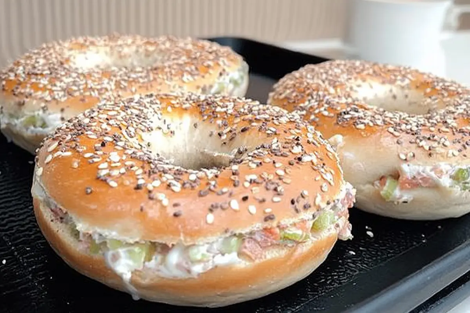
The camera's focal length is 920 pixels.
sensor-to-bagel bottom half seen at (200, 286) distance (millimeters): 296
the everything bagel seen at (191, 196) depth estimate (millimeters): 301
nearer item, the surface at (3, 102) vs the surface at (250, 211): surface at (250, 211)
